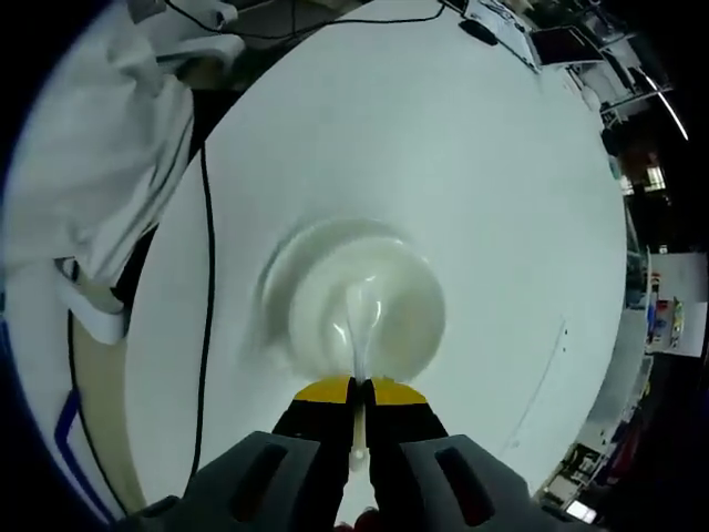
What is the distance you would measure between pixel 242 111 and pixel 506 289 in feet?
1.182

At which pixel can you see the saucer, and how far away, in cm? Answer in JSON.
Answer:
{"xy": [277, 288], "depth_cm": 16.7}

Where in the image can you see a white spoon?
(360, 333)

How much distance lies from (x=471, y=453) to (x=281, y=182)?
0.217 m

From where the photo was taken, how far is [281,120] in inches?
7.36

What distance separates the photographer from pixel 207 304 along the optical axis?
0.562 ft

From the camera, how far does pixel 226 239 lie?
6.95 inches

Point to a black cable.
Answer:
[211, 277]

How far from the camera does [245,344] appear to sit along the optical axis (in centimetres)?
17.9

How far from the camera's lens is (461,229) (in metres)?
0.229

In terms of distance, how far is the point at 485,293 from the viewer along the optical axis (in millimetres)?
236

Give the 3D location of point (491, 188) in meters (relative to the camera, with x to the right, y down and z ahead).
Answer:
(0.162, -0.097, 0.242)

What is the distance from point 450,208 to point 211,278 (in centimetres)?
24.0

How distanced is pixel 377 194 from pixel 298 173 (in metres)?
0.074

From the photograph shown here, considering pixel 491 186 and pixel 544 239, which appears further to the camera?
pixel 544 239

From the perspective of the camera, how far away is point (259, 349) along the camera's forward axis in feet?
0.595

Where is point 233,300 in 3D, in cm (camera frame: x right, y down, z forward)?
(-10.7, 2.8, 17.7)

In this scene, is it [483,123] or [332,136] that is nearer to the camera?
[332,136]

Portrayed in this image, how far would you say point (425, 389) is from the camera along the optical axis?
0.218m

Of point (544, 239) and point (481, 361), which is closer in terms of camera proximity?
point (481, 361)
